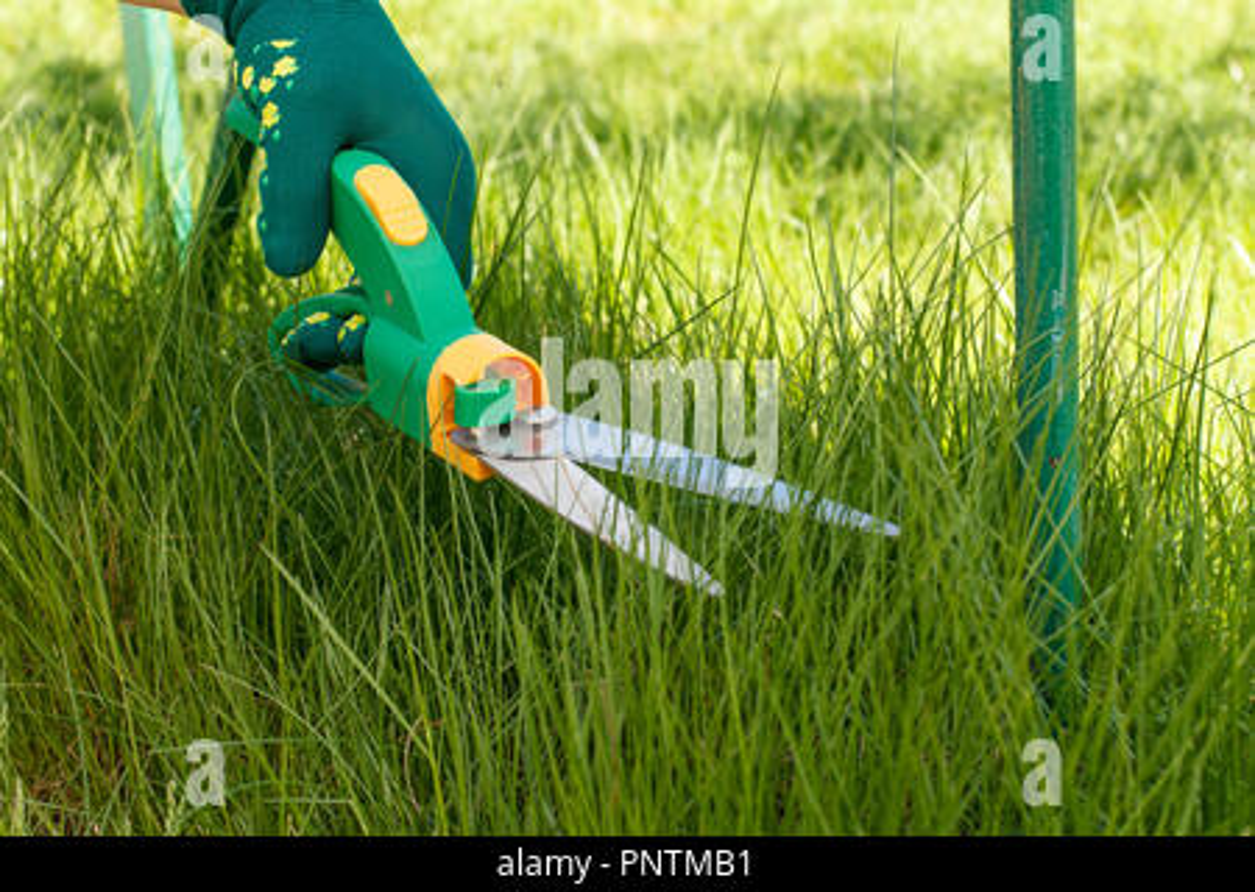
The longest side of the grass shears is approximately 30.6 cm.
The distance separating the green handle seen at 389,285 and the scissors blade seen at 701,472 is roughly 14.3 cm.
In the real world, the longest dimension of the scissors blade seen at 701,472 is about 13.7 cm.
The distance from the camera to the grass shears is 89.9 cm.
